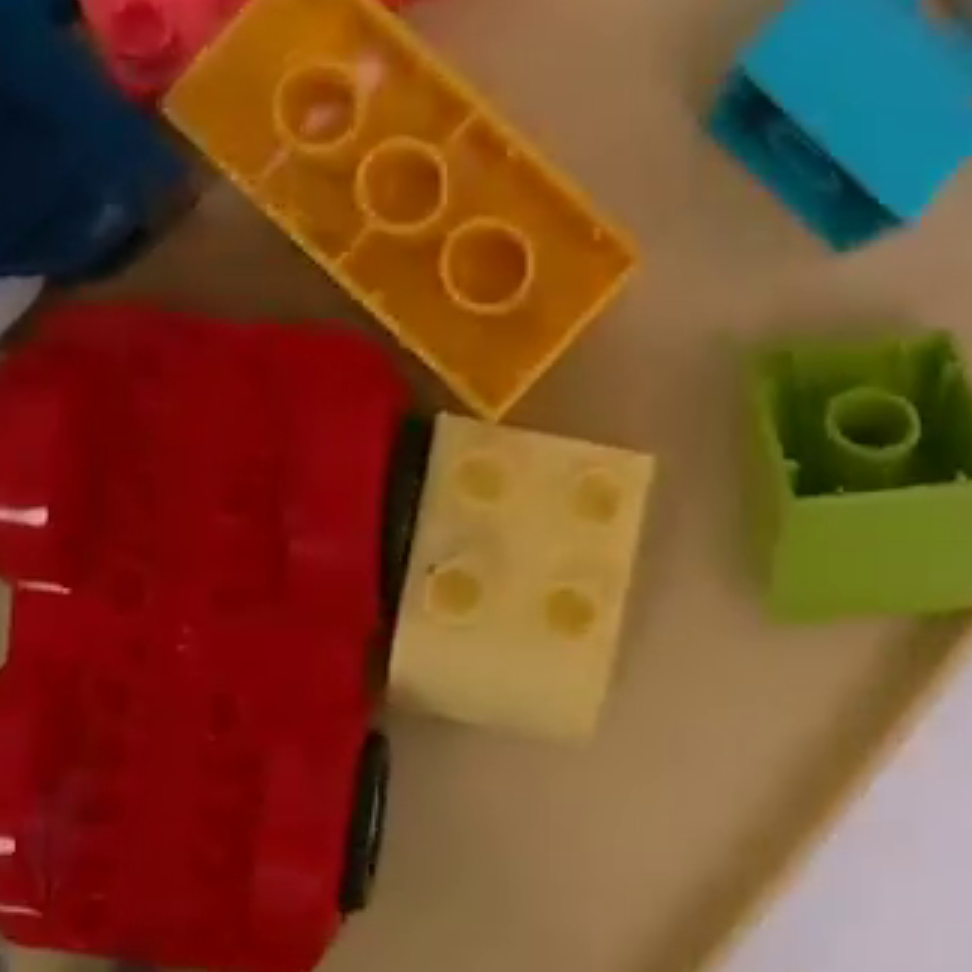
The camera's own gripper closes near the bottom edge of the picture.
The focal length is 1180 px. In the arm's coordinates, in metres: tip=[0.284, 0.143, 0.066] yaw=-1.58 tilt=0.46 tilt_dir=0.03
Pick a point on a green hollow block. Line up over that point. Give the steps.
Green hollow block: pixel (886, 493)
Going straight down, the gripper lands at: (536, 735)
Gap right in the image: about 0.048 m
Gap up in the image: about 0.036 m
Image right, in the arm's axes = (cos(yaw), sin(yaw)) = (cos(-1.58), sin(-1.58)) = (-0.009, -1.000)
Image up, in the arm's axes = (-sin(yaw), cos(yaw)) = (1.000, -0.009)
Move = gap right * image right + gap up * image up = 0.048 * (-0.009, -1.000) + 0.036 * (1.000, -0.009) = (0.036, -0.048) m
New position = tip + move = (0.284, 0.143) + (0.036, -0.048) = (0.320, 0.095) m
Distance to move = sqrt(0.036^2 + (-0.048)^2) = 0.060 m
Lined up already (within 0.02 m)? 0.060 >= 0.02, so no
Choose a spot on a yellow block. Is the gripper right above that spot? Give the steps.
Yellow block: pixel (379, 160)
Going straight down, the gripper lands at: (536, 735)
Gap right in the image: about -0.022 m
Gap up in the image: about 0.083 m
Image right, in the arm's axes = (cos(yaw), sin(yaw)) = (cos(-1.58), sin(-1.58)) = (-0.009, -1.000)
Image up, in the arm's axes = (-sin(yaw), cos(yaw)) = (1.000, -0.009)
Move = gap right * image right + gap up * image up = -0.022 * (-0.009, -1.000) + 0.083 * (1.000, -0.009) = (0.083, 0.021) m
New position = tip + move = (0.284, 0.143) + (0.083, 0.021) = (0.367, 0.164) m
Distance to move = sqrt(0.083^2 + 0.021^2) = 0.086 m
Lined up (within 0.02 m)? 0.086 >= 0.02, so no
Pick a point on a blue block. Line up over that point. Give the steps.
Blue block: pixel (859, 103)
Going straight down, the gripper lands at: (536, 735)
Gap right in the image: about 0.044 m
Gap up in the image: about 0.089 m
Image right, in the arm's axes = (cos(yaw), sin(yaw)) = (cos(-1.58), sin(-1.58)) = (-0.009, -1.000)
Image up, in the arm's axes = (-sin(yaw), cos(yaw)) = (1.000, -0.009)
Move = gap right * image right + gap up * image up = 0.044 * (-0.009, -1.000) + 0.089 * (1.000, -0.009) = (0.089, -0.045) m
New position = tip + move = (0.284, 0.143) + (0.089, -0.045) = (0.373, 0.098) m
Distance to move = sqrt(0.089^2 + (-0.045)^2) = 0.100 m
Lined up already (within 0.02 m)? 0.100 >= 0.02, so no
